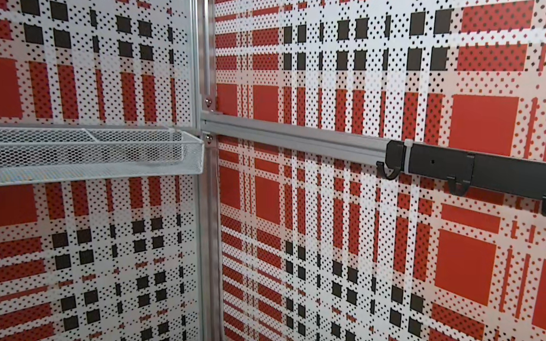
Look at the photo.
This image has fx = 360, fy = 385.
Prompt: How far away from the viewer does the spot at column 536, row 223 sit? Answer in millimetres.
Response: I'd say 301 millimetres.

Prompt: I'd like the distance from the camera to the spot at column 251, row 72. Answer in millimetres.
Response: Approximately 645 millimetres.

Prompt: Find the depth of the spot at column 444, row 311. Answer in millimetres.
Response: Approximately 393 millimetres.

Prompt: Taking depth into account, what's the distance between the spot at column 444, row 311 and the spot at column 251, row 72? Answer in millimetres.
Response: Somewhere around 463 millimetres.

